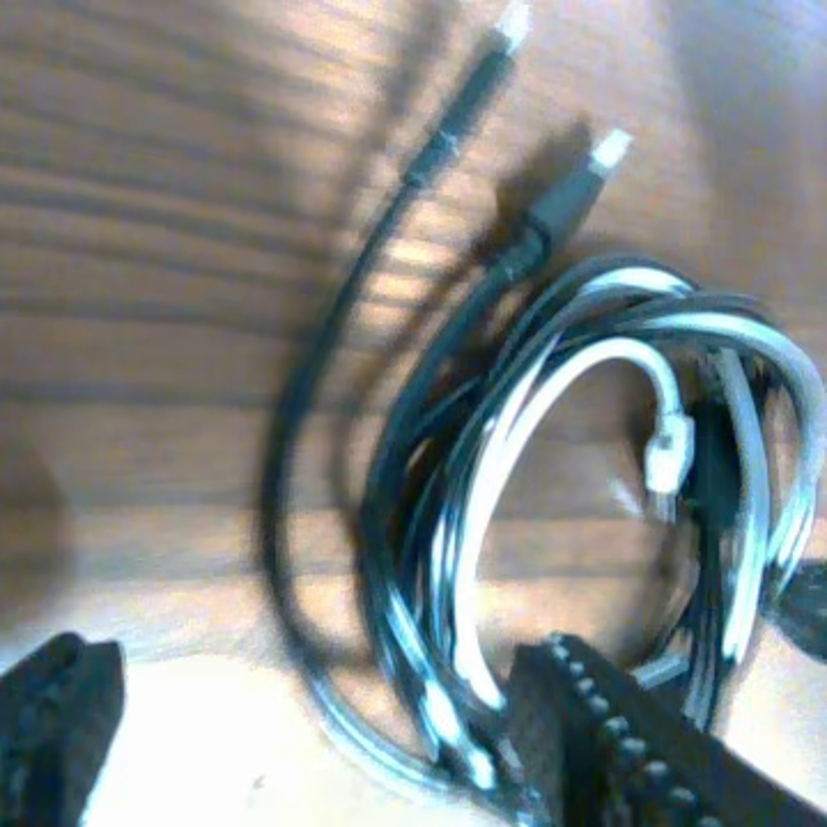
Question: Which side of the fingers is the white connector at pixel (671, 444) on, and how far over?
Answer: My estimate is 8.6 cm right.

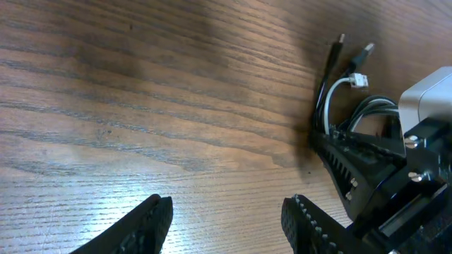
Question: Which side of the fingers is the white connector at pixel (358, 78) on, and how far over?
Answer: My estimate is 13.0 cm right.

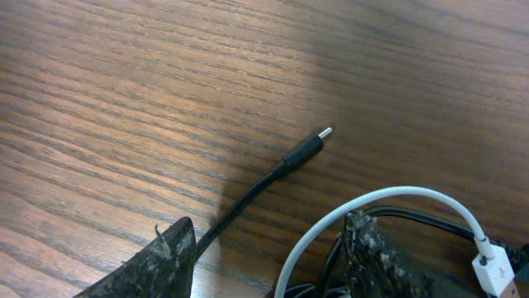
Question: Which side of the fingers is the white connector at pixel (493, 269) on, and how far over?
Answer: My estimate is 9.5 cm right.

